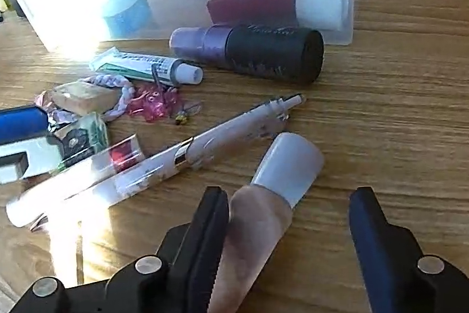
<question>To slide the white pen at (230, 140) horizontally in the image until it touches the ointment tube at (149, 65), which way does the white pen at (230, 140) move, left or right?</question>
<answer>left</answer>
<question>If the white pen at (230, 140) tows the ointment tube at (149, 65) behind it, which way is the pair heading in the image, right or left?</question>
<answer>right</answer>
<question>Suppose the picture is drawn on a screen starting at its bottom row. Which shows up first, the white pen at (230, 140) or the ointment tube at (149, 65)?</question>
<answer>the white pen</answer>
